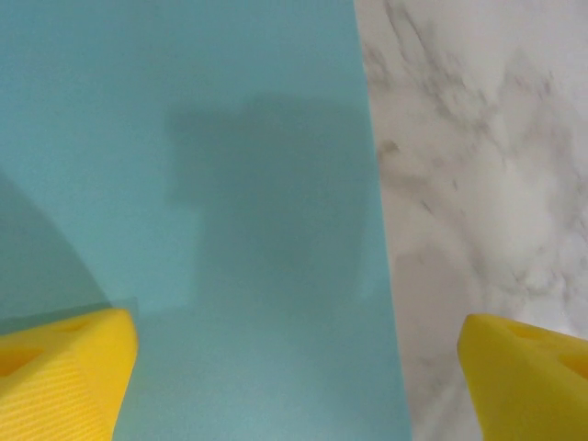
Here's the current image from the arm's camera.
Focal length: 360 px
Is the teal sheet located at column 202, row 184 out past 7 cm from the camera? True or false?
True
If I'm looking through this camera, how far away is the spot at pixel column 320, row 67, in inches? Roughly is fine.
5 in
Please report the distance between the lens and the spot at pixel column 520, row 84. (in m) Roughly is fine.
0.20 m
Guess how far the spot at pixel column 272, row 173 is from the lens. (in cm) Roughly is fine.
12 cm
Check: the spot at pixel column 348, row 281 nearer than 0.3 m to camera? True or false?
True
